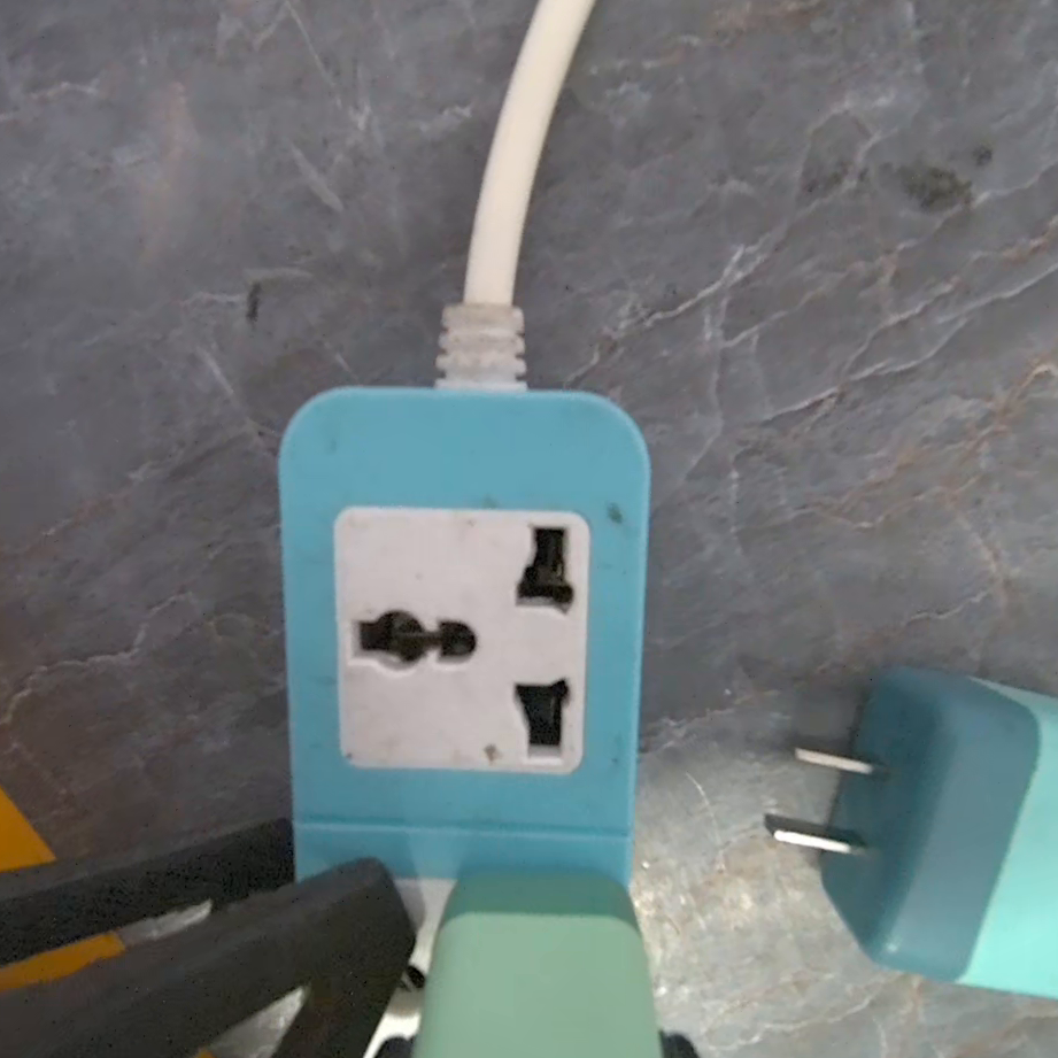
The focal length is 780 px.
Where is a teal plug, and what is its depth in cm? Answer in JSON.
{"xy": [1025, 831], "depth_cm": 11.1}
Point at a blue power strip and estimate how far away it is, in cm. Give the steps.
Position in the image: (381, 448)
Endpoints: (288, 630), (642, 640)
Size in the image = sqrt((642 - 288)^2 + (640 - 630)^2) = 354 px
Actual size: about 4.8 cm
Depth = focal length * actual size / size in the image = 780 * 4.8 / 354 = 10.6 cm
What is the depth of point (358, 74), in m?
0.12
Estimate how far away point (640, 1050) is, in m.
0.08
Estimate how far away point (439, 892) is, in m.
0.11
